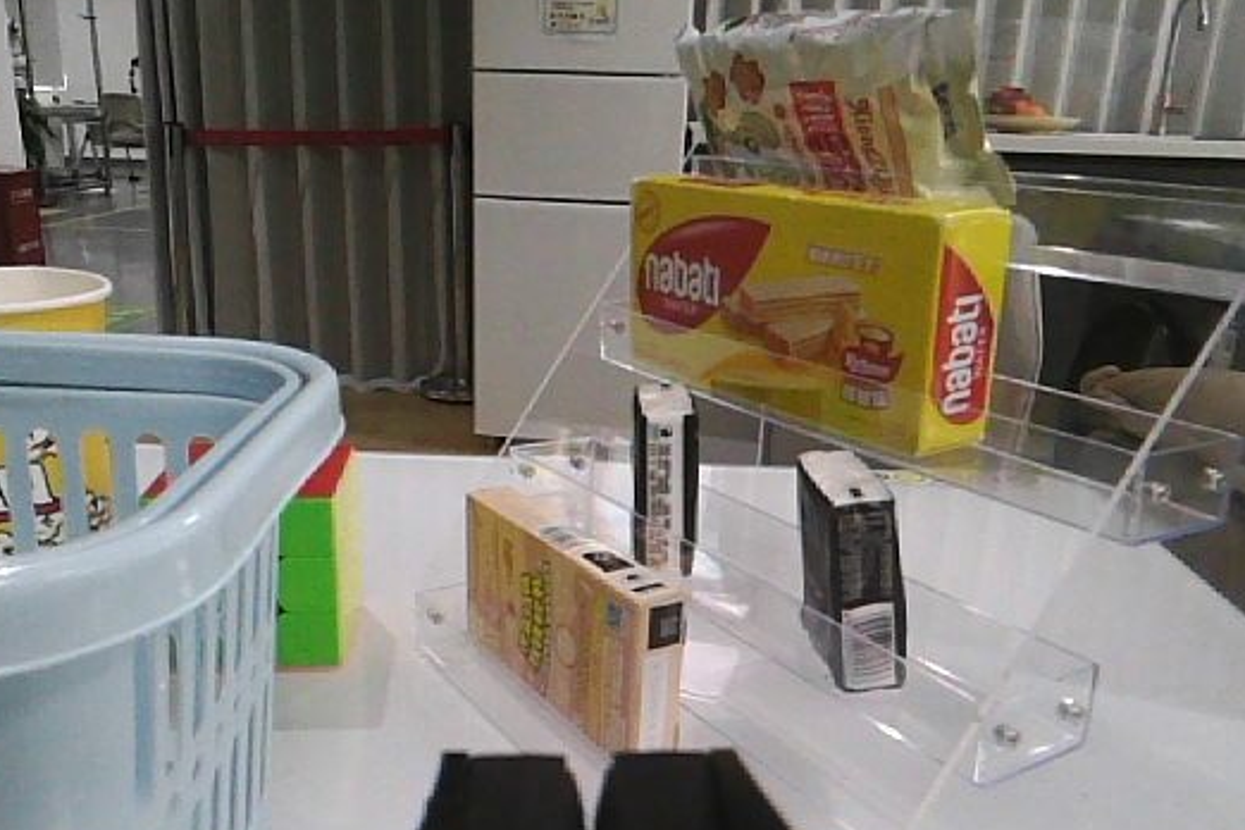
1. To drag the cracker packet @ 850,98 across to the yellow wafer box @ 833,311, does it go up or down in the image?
Down.
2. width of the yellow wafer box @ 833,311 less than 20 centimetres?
Yes.
